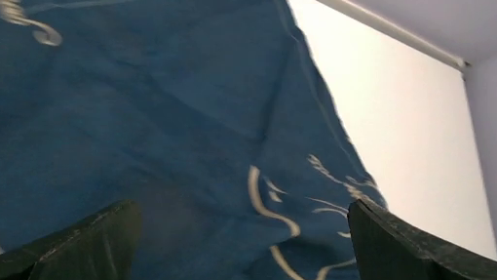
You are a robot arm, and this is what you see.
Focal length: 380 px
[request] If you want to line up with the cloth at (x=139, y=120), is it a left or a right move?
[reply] left
